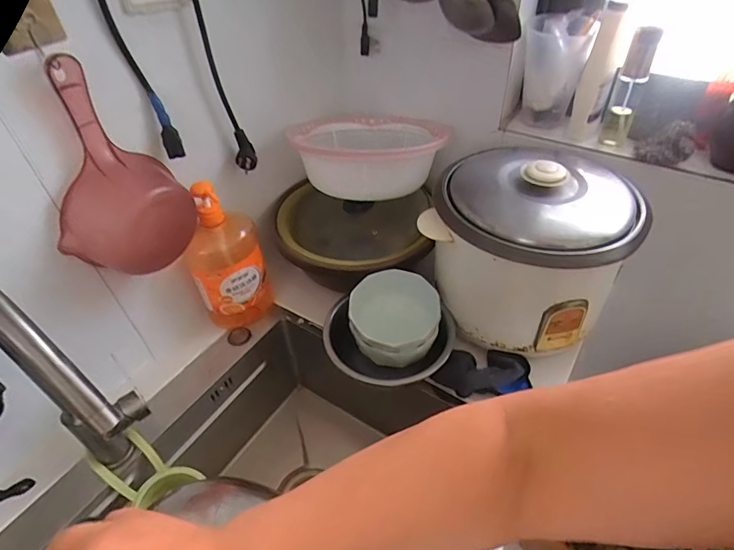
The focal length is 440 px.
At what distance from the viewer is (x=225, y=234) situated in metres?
0.709

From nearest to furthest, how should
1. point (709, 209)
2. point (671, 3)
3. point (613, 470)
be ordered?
point (613, 470)
point (671, 3)
point (709, 209)

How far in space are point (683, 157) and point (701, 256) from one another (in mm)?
181

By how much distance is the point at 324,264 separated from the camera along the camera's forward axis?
2.414 ft

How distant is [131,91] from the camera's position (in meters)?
0.567

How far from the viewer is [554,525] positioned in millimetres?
260

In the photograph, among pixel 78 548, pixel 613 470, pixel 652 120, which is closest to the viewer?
pixel 613 470

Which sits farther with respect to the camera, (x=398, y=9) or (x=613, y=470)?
(x=398, y=9)

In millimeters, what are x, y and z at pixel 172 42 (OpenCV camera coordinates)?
(-258, -310, 595)

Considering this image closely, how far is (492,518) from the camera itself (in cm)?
27.2

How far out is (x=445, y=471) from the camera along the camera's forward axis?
270mm

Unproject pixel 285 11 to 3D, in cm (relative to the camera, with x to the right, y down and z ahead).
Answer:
(-16.4, -53.3, 89.7)

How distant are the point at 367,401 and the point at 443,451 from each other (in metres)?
0.643

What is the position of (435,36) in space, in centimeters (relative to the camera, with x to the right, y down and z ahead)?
(11.7, -40.7, 74.8)

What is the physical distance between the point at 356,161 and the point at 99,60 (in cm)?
34.9

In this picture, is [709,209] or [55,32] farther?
[709,209]

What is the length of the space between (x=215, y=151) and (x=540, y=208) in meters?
0.500

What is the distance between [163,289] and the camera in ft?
2.358

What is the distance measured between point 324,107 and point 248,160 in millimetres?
435

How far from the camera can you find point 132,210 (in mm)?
561

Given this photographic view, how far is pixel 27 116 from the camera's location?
490 mm
